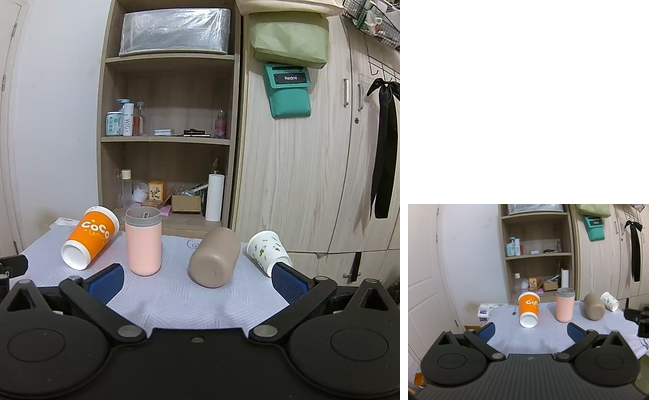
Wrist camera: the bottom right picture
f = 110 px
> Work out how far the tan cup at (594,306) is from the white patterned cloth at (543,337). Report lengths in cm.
19.9 cm
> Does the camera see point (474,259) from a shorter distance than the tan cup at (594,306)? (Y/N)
N
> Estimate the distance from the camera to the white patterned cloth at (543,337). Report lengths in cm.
31.9 cm
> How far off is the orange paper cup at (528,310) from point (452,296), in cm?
124.3 cm
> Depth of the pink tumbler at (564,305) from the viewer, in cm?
34.4 cm
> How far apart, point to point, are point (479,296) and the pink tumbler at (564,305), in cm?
108.3 cm
